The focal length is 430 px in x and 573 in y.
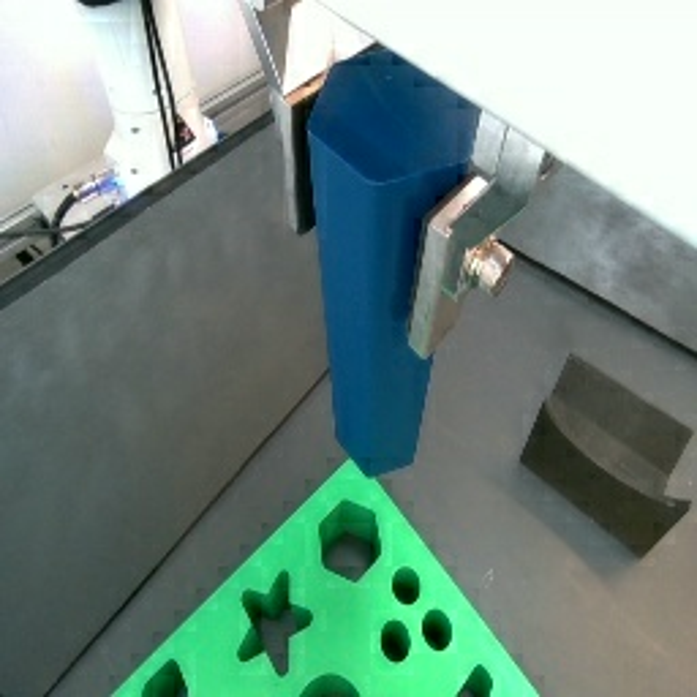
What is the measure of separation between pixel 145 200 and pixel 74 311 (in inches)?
4.04

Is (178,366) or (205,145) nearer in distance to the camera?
(178,366)

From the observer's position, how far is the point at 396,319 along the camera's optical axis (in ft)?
0.505

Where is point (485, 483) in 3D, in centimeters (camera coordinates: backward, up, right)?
(-42.5, -9.9, 14.6)

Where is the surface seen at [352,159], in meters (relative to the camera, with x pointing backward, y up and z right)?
(-0.121, 0.041, 0.004)

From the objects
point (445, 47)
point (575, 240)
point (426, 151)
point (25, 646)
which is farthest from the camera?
point (575, 240)

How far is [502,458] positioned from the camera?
43.8 cm

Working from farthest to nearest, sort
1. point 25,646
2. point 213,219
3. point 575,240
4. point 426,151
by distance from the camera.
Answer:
point 575,240
point 213,219
point 25,646
point 426,151

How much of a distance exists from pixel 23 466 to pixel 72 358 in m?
0.073

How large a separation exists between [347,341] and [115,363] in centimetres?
28.8

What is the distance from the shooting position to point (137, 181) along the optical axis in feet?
1.839

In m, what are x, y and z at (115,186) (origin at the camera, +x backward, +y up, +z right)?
(-0.595, 0.174, -0.316)

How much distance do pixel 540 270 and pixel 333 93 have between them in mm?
526

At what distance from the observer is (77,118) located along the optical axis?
0.720 metres

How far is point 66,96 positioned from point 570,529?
33.72 inches

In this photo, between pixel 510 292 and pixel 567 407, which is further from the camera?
pixel 510 292

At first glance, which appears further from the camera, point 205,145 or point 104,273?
point 205,145

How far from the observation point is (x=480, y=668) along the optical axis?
301mm

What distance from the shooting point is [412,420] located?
0.215 m

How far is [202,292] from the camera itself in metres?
0.421

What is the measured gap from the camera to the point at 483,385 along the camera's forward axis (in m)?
0.487

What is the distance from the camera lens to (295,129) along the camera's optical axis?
14.2 centimetres

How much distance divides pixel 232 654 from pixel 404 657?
12.9cm
